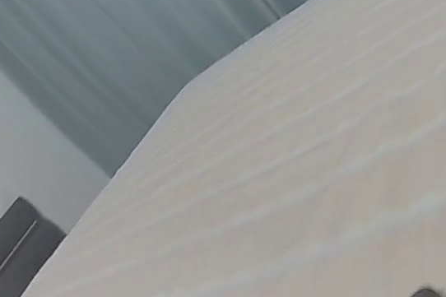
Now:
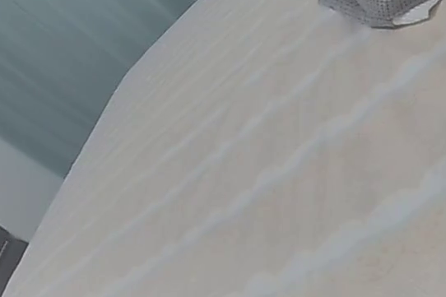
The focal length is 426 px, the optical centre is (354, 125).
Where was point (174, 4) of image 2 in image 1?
[249, 21]
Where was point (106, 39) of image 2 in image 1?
[171, 45]
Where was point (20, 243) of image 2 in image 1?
[53, 226]
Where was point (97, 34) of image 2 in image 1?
[163, 38]
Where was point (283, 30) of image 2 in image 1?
[392, 111]
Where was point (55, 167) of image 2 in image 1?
[99, 159]
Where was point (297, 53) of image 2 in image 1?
[416, 154]
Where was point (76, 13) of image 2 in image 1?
[145, 14]
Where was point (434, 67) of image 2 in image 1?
out of view
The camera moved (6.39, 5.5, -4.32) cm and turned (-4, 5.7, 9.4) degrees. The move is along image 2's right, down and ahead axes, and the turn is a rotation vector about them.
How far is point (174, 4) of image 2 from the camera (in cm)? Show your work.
Same point in image 1: (249, 21)
Lens distortion: too large to triangulate
Depth by eye: about 160.3 cm
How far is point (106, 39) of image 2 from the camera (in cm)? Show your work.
Same point in image 1: (171, 45)
Lens distortion: too large to triangulate
Depth by eye: about 171.1 cm
